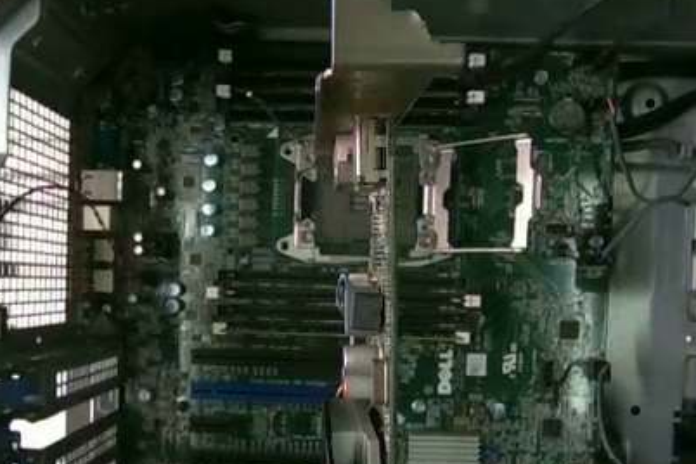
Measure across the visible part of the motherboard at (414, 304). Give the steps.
Real span ~ 30.1 cm
Edges: (94, 296), (605, 309)
Span in pixels = sqrt((605 - 94)**2 + (309 - 296)**2) = 511 px
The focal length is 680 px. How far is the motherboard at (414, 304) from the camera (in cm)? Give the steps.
Distance from the camera = focal length * real span / span in pixels = 680 * 30.1 / 511 = 40.1 cm
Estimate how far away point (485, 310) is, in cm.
40.1
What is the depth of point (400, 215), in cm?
40.0
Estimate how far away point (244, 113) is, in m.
0.404
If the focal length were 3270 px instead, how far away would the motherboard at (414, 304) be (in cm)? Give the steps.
Distance from the camera = focal length * real span / span in pixels = 3270 * 30.1 / 511 = 192.6 cm
